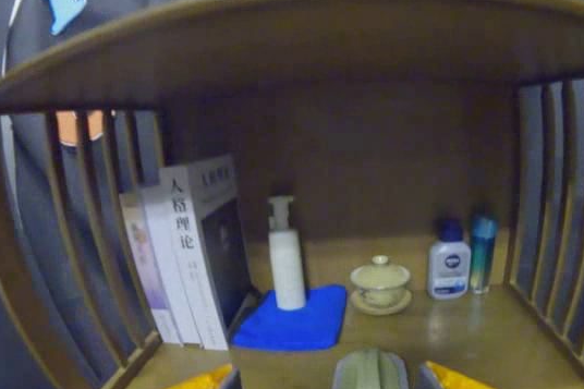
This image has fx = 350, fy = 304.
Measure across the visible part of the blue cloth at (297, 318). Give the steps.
Real span ≈ 13.0 cm
Edges: (246, 318), (342, 318)
Span in the image = 342 - 246 = 96 px
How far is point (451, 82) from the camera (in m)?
0.424
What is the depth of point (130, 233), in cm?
36.7
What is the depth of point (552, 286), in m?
0.374
